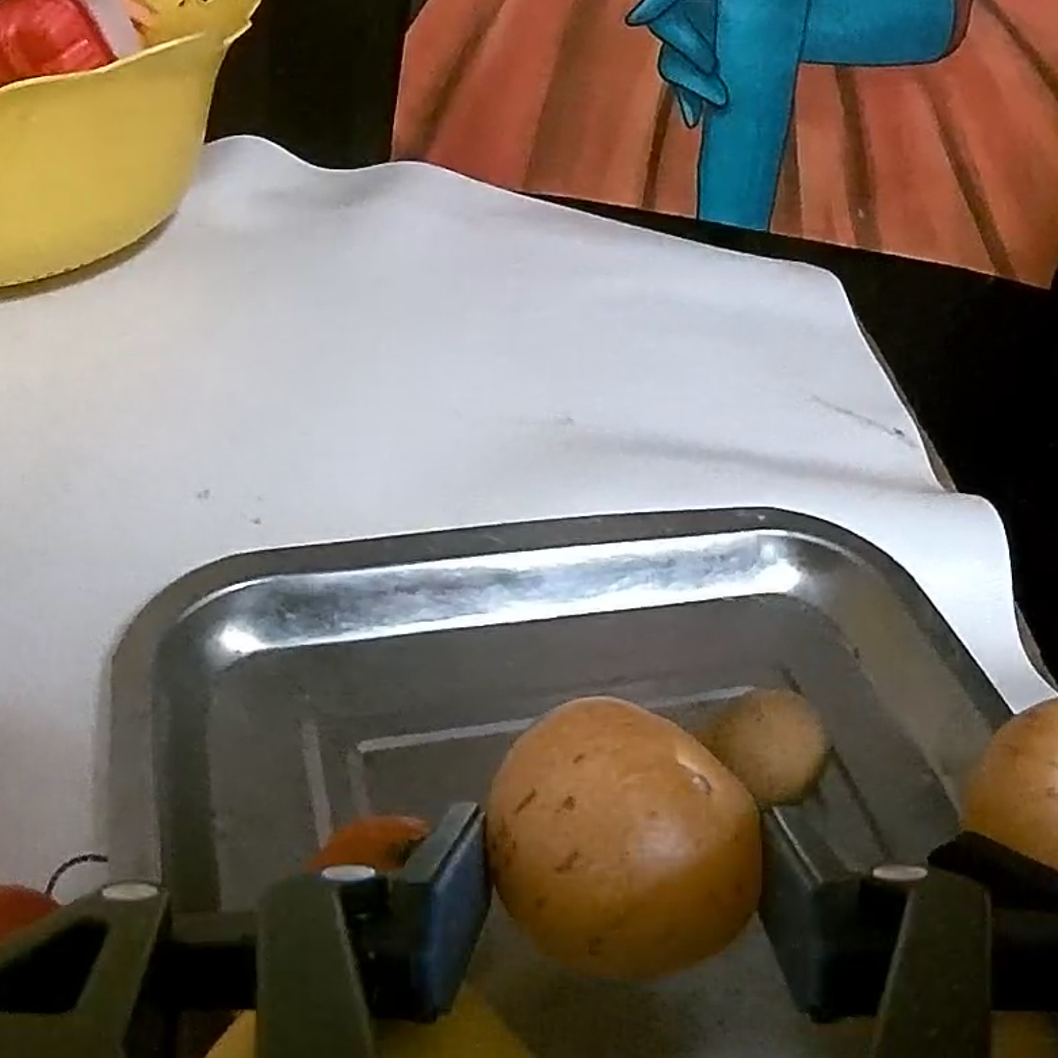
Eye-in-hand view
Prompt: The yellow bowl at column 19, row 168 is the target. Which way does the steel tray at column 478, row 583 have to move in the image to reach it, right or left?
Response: left

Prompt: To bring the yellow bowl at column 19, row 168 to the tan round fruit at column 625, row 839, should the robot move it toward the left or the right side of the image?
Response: right

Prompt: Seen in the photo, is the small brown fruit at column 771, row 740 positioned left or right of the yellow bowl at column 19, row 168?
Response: right

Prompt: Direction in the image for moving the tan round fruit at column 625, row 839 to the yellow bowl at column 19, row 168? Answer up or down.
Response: up

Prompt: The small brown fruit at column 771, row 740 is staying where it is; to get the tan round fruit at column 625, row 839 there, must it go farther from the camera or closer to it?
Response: farther

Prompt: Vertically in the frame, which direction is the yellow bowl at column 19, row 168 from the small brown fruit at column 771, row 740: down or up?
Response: up

